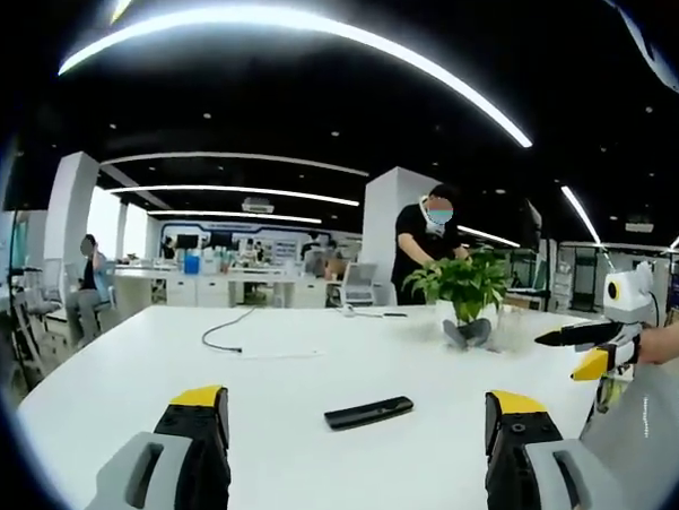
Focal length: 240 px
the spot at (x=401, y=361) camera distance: 554 mm
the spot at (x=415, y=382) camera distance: 432 mm
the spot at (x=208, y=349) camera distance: 526 mm
